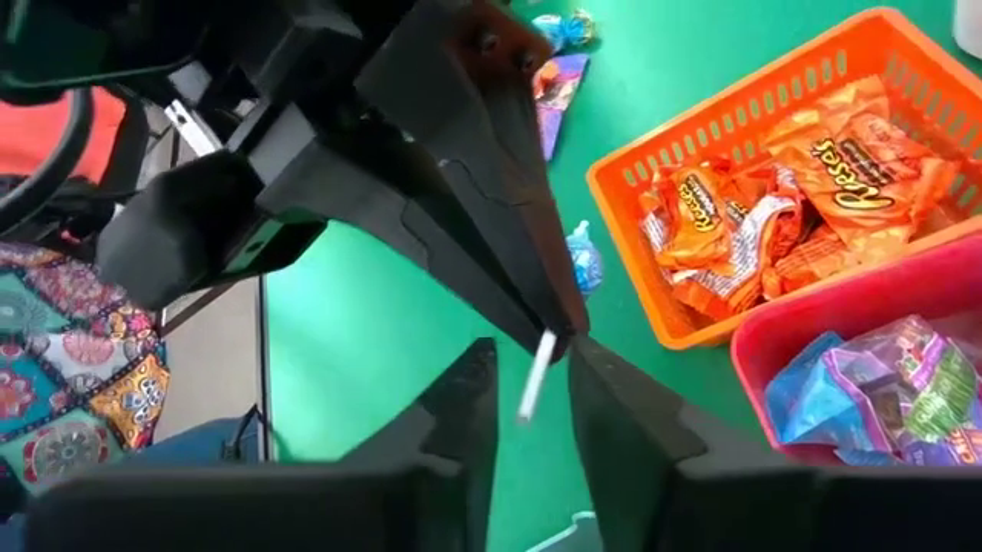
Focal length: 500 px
<question>Along the tool's pointing axis, how far past the tip is the orange basket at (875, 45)? Use centimetres.</question>
<answer>roughly 15.5 centimeters</answer>
<question>From the wrist camera, does the orange basket show up left or right of the gripper?</question>
<answer>right</answer>
<question>Vertical offset of the orange basket w.r.t. gripper axis, gripper frame. Use centimetres.</question>
<answer>up by 7.5 centimeters</answer>
